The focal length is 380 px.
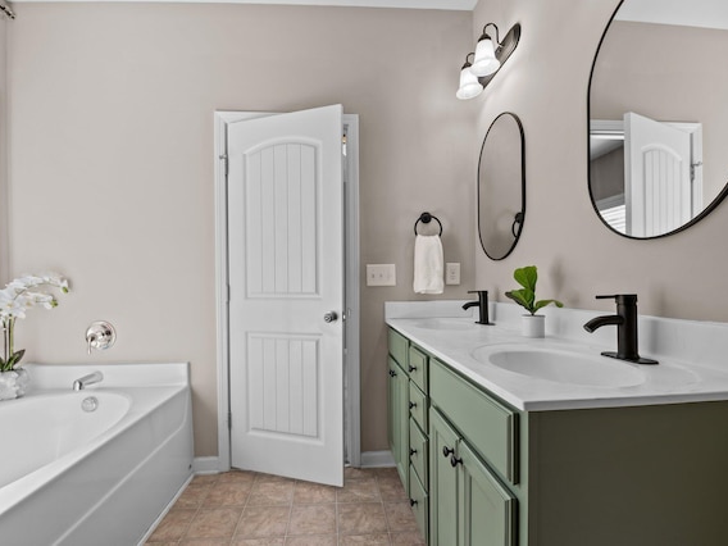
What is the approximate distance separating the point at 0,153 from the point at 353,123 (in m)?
1.93

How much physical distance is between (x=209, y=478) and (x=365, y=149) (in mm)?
2038

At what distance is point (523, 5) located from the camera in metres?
1.73

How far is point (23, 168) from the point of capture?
2068 millimetres

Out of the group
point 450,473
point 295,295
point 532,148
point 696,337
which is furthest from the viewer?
point 295,295

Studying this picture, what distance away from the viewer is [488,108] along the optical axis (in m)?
2.10

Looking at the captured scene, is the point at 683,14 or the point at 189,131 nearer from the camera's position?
the point at 683,14

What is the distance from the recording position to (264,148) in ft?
6.86

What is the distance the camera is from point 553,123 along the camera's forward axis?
1.53m

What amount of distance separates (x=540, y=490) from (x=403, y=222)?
1.67 metres

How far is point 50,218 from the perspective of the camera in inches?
82.0

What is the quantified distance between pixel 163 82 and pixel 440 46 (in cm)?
160

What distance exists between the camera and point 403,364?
1814mm

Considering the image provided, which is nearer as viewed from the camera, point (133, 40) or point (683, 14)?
point (683, 14)

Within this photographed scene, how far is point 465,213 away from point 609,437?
1678 mm

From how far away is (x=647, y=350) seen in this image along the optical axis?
107 centimetres

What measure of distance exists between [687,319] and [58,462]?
1.86 m

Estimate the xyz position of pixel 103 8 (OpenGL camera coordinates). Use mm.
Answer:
(-1456, 1476, -2105)

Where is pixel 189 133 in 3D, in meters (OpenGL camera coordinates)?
(-0.99, 0.79, -2.15)

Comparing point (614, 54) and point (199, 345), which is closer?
point (614, 54)

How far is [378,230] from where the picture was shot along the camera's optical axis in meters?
2.22

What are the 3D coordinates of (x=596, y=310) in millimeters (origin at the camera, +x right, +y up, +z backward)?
(758, -124, -1276)

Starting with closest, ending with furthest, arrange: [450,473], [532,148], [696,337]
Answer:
[696,337]
[450,473]
[532,148]
